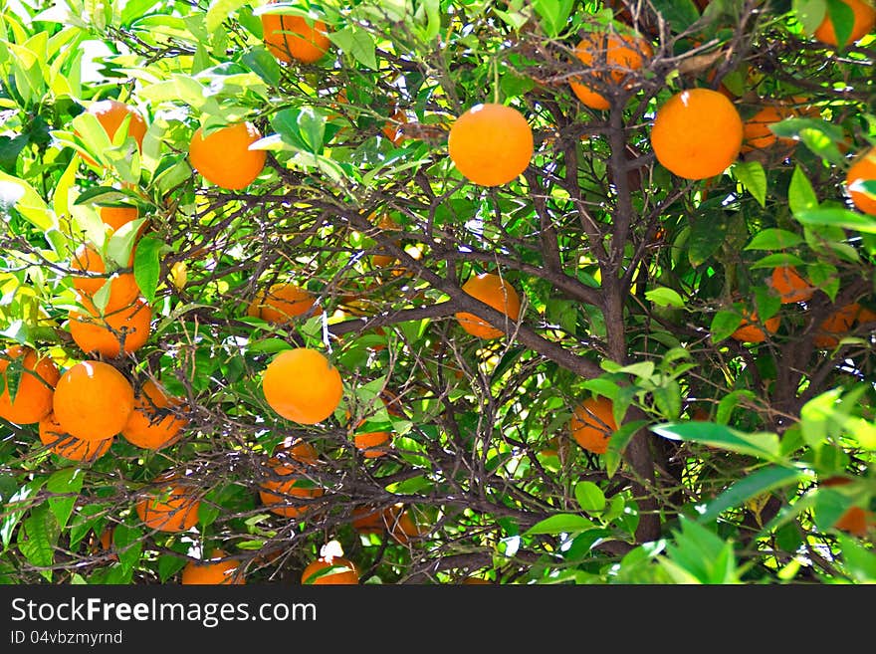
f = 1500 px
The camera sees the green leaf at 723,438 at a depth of 0.93 metres.
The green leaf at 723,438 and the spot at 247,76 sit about 0.58 metres from each other.
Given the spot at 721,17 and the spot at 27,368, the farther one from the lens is the spot at 27,368.
